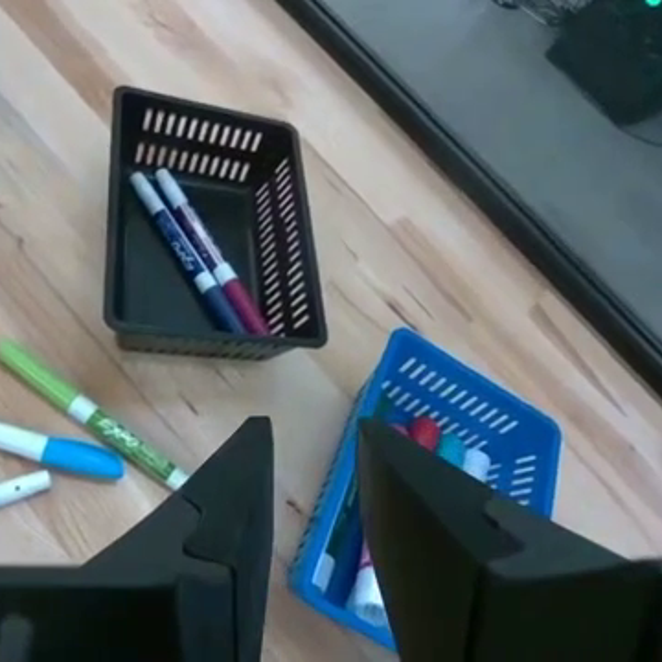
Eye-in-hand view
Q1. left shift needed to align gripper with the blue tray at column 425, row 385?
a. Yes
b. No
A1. b

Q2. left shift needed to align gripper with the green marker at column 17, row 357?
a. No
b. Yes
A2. b

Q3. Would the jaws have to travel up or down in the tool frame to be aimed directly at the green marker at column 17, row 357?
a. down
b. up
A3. a

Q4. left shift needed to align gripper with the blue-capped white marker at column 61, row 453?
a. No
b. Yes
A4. b

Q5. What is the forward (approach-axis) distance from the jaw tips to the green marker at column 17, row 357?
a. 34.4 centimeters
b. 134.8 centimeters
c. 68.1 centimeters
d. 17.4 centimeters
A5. d

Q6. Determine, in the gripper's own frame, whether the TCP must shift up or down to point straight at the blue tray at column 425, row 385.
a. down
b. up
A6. a

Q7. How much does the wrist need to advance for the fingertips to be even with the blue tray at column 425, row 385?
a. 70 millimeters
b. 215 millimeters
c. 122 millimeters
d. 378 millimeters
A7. b

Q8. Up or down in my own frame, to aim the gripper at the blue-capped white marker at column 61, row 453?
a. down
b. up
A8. a

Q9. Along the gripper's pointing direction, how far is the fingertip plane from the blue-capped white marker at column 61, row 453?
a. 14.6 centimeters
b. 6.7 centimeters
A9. a

